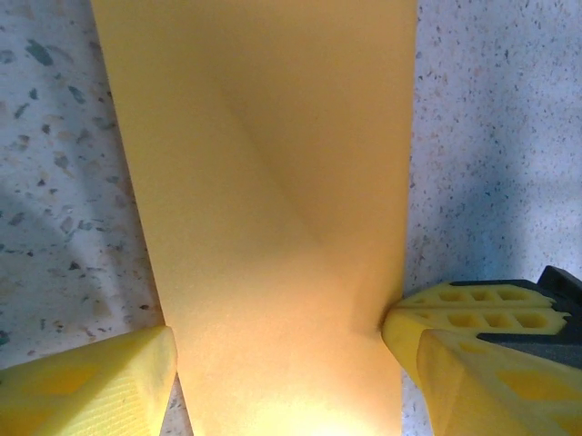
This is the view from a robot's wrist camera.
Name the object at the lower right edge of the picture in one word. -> Gripper
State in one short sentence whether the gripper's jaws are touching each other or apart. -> The jaws are apart.
What is the true 3D distance from the paper near column 273, row 181 to pixel column 342, row 173 (cm)? Answer in JSON. -> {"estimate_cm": 2.8}
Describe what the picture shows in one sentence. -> A flat orange-yellow rectangular item lies on a pale speckled surface between the yellow fingers of a gripper.
